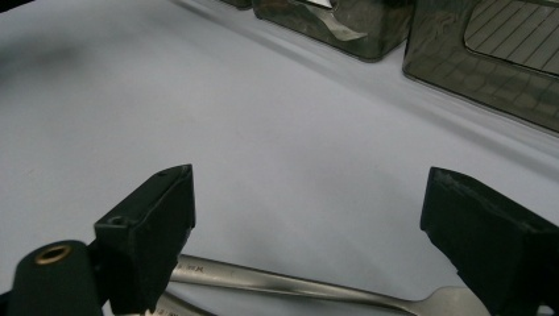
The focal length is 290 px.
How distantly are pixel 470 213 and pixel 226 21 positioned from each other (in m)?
0.289

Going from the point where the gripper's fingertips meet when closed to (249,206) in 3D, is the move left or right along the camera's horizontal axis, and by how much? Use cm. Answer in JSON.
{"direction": "left", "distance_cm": 2.4}

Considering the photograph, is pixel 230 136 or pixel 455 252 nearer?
pixel 455 252

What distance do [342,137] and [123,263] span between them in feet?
0.452

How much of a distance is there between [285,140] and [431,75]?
0.103m

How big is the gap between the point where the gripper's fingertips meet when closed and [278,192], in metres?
0.044

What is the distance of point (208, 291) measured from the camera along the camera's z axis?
127mm

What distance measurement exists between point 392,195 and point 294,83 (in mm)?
111

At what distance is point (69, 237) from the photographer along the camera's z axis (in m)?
0.156

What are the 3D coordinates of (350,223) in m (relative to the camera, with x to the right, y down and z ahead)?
(0.034, 0.031, 0.138)

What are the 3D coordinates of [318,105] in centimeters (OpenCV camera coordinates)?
(2.7, -3.6, 19.3)

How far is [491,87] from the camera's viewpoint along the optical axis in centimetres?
16.1

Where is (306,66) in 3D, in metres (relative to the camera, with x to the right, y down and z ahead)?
(0.022, -0.073, 0.224)

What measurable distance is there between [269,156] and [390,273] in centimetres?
8.9

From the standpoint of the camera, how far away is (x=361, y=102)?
0.189 m

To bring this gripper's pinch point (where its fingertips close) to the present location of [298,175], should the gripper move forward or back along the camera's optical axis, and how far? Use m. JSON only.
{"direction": "forward", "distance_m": 0.048}

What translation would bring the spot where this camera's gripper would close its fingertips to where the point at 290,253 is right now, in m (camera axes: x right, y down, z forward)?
(-0.003, 0.036, 0.021)

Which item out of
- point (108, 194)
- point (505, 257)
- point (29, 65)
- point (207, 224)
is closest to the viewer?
point (505, 257)

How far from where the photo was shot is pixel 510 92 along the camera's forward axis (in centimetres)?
15.6

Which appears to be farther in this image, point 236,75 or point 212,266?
point 236,75

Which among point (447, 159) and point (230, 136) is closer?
point (447, 159)

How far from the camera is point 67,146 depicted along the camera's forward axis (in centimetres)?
20.5

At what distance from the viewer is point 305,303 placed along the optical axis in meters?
0.119

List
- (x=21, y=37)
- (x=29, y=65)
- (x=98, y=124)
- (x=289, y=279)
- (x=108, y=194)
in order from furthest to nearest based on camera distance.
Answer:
(x=21, y=37)
(x=29, y=65)
(x=98, y=124)
(x=108, y=194)
(x=289, y=279)

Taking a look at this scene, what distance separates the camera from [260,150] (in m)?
0.176

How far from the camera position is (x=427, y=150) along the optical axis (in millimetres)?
158

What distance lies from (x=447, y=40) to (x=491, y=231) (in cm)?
13.8
